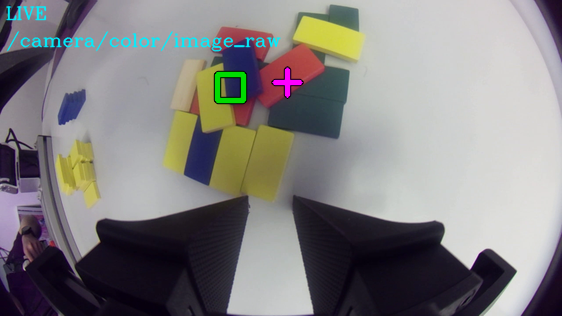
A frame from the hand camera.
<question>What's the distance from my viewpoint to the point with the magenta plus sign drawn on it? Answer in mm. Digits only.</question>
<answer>109</answer>
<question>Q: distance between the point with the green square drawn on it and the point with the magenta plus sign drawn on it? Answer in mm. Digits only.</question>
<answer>33</answer>
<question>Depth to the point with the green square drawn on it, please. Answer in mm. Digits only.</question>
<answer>111</answer>
